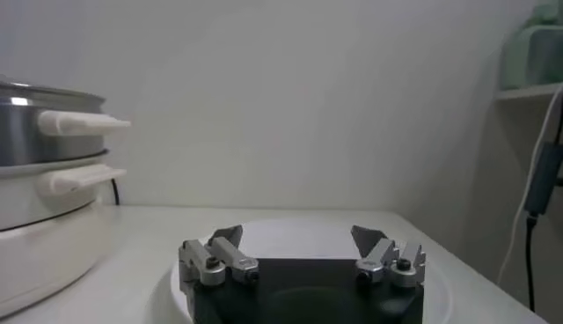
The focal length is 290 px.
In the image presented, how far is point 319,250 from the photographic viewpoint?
0.45 m

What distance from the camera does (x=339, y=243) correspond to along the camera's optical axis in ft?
1.50

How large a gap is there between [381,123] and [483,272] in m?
0.48

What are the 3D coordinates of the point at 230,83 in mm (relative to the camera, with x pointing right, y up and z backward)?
(-117, 174, -626)

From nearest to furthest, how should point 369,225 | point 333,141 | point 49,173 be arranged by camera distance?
point 49,173
point 369,225
point 333,141

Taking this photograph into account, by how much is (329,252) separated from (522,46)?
0.61 m

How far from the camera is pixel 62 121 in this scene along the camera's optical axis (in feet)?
0.91

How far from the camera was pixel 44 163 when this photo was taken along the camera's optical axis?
28.0 cm

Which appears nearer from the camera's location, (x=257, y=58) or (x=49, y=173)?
(x=49, y=173)

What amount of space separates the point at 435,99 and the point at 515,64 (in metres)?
0.18

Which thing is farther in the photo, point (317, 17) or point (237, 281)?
point (317, 17)

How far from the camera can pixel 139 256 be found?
16.36 inches

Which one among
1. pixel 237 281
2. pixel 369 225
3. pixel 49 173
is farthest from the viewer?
pixel 369 225

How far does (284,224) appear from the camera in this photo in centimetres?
48.3

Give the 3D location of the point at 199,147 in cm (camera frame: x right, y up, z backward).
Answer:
(-19.2, 3.5, -64.6)

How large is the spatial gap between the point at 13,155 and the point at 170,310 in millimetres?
209

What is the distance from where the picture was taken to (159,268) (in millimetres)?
383

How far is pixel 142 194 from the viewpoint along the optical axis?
25.92 inches

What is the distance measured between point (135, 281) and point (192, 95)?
0.40 metres

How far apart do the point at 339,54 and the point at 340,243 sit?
404 mm

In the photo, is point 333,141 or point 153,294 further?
point 333,141

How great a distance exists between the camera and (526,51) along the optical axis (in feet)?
1.98

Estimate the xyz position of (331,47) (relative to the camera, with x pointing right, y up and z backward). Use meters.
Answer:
(0.101, 0.250, -0.625)
